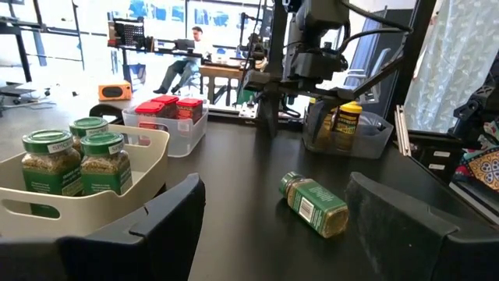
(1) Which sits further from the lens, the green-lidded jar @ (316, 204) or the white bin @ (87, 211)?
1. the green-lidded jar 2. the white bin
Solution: 1
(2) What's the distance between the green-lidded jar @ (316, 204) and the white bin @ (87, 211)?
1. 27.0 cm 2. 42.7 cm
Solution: 1
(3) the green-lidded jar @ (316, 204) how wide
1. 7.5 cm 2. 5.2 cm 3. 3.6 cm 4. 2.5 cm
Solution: 2
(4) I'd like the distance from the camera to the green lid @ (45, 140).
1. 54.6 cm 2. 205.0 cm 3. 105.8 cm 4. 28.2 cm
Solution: 4
